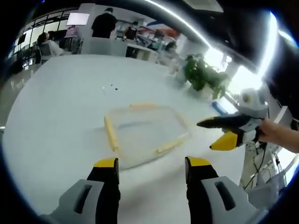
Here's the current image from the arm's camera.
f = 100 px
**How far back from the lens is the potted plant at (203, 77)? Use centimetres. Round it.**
The potted plant at (203, 77) sits about 56 centimetres away.

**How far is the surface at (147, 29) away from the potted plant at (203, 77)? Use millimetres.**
Estimated: 5123 millimetres.

